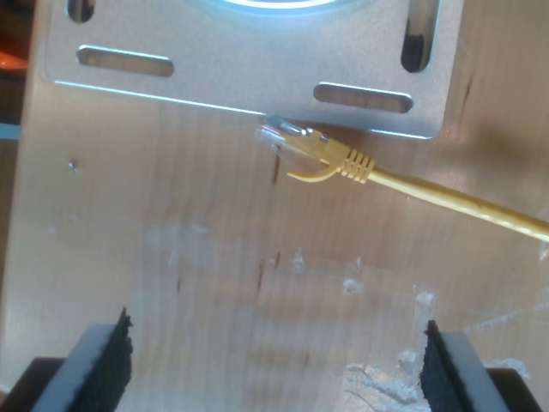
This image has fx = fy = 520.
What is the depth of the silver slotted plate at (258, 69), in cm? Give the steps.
True span: about 12.9 cm
Opposite edges: (39, 69), (451, 69)
Span in pixels = 451 - 39 = 412 px
Depth = focal length * true span / span in pixels = 520 * 12.9 / 412 = 16.3 cm
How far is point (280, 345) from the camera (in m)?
0.178
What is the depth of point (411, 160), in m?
0.170
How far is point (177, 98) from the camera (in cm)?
16.4
